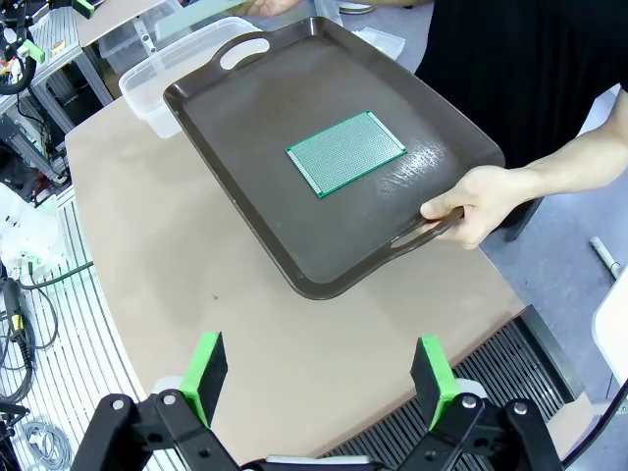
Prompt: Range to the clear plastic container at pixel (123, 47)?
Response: 52.5 inches

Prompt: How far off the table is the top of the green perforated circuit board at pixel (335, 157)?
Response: 7.9 inches

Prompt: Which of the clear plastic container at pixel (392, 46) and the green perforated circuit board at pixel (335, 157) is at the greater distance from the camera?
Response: The clear plastic container

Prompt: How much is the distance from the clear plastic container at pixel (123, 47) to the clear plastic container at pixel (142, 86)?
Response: 38.7 inches

